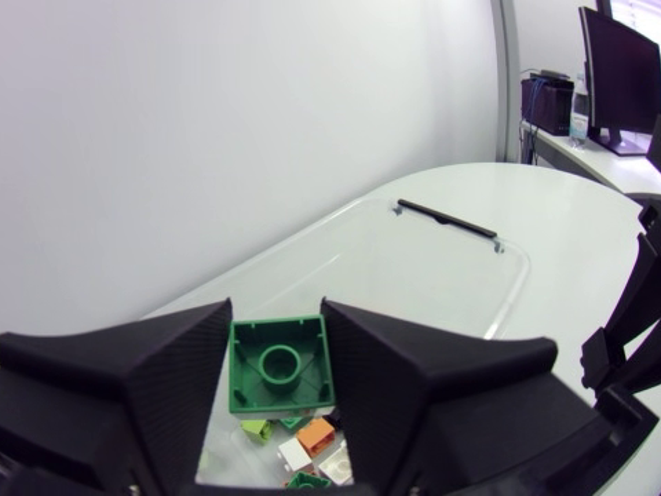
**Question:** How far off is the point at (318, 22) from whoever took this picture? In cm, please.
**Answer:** ~48.2 centimeters.

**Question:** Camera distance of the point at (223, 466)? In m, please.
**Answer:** ~0.256 meters.

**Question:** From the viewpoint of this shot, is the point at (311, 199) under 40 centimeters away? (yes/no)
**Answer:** No.

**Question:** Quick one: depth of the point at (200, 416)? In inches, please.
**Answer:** ~2.7 inches.

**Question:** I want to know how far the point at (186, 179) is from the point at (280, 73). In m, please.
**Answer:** ~0.245 meters.

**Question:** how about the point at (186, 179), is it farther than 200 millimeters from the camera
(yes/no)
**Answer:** Yes.

